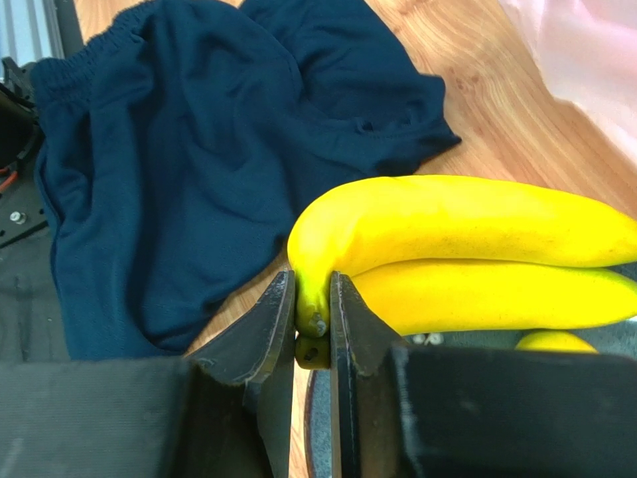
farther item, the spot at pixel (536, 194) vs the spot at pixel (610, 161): the spot at pixel (610, 161)
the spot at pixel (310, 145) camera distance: 28 cm
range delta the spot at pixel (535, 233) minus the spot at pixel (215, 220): -10 cm
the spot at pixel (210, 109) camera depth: 32 cm
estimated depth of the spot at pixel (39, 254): 34 cm
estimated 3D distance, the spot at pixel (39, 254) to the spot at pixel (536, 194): 35 cm
